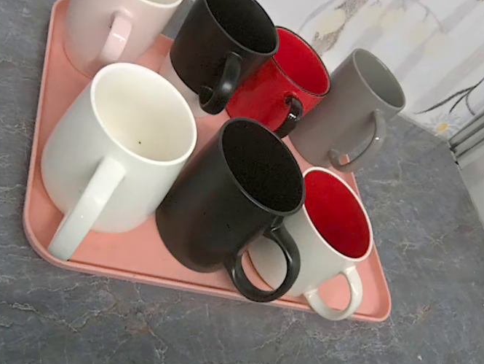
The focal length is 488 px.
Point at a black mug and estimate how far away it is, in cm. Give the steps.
Position in the image: (228, 205)
Opposite edges: (207, 272), (288, 150)
Span in pixels = sqrt((288 - 207)^2 + (272 - 150)^2) = 146 px
Actual span ≈ 11.4 cm
Depth = focal length * actual span / span in pixels = 488 * 11.4 / 146 = 38.1 cm
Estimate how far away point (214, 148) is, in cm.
34.8
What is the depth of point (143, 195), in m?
0.34
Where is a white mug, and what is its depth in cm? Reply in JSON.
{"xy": [114, 151], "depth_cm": 30.4}
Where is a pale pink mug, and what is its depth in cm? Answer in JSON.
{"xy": [117, 1], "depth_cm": 37.1}
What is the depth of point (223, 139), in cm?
37.5
